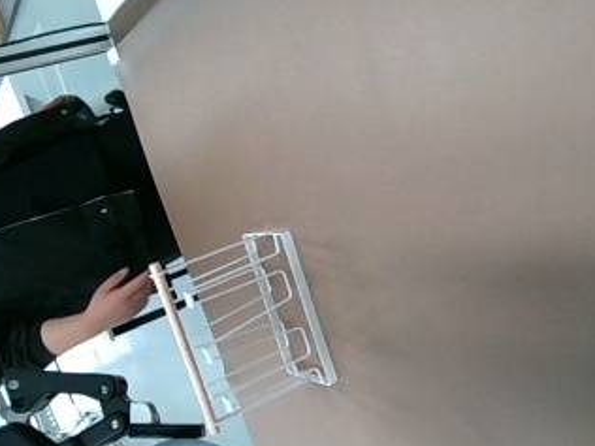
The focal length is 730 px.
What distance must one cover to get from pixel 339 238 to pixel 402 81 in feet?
0.824

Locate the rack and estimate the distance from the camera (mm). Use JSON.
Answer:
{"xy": [264, 315], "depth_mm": 1137}

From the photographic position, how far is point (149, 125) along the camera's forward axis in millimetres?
1342

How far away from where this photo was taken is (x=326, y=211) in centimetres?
89.0

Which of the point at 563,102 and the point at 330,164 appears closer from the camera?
the point at 563,102

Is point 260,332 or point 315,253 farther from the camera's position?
point 260,332

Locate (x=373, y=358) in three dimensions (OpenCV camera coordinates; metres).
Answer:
(0.097, 0.172, 0.906)

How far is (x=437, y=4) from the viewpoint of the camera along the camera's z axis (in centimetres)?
61.5

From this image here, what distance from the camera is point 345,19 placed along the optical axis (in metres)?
0.731

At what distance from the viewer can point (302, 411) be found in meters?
1.173

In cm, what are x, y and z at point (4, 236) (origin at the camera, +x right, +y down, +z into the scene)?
(-57.0, 2.9, 145.6)

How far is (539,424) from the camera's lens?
0.667 metres

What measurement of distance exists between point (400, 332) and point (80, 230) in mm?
911

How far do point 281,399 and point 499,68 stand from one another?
806 millimetres

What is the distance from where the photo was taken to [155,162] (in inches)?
54.57

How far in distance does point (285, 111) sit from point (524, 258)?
387 millimetres

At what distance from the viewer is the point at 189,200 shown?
1292 millimetres

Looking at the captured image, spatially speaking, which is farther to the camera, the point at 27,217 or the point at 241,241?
the point at 27,217
